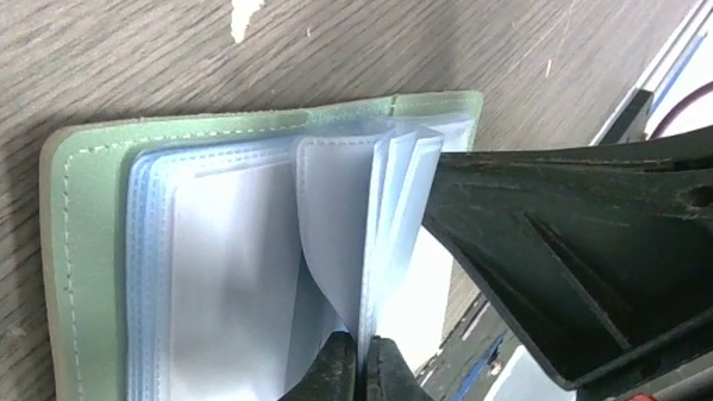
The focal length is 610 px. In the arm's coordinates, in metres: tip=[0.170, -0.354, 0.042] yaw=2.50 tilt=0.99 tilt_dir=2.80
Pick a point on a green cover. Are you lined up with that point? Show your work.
Green cover: at (90, 152)
Spot straight below the gripper: (281, 308)
Gap right in the picture ≈ -0.040 m
Gap up in the picture ≈ 0.060 m
Picture right, in the arm's axes = (cos(yaw), sin(yaw)) = (cos(2.50), sin(2.50)) = (-0.801, 0.598)
Picture up, in the arm's axes = (-sin(yaw), cos(yaw)) = (-0.598, -0.801)
Move = gap right * picture right + gap up * picture up = -0.040 * (-0.801, 0.598) + 0.060 * (-0.598, -0.801) = (-0.004, -0.072) m
Target = tip + move = (0.170, -0.354) + (-0.004, -0.072) = (0.166, -0.426) m
Distance to move = sqrt((-0.004)^2 + (-0.072)^2) = 0.072 m
Lined up (within 0.02 m)? 0.072 >= 0.02, so no
